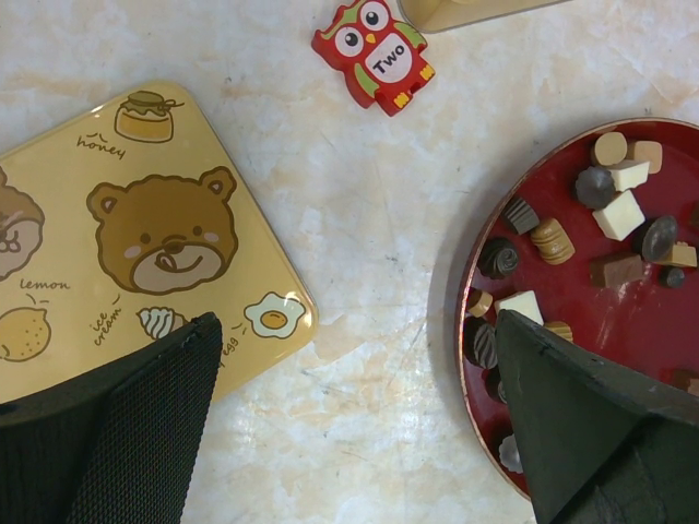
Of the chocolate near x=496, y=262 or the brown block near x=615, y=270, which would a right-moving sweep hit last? the brown block
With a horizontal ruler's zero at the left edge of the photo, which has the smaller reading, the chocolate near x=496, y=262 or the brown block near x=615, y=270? the chocolate
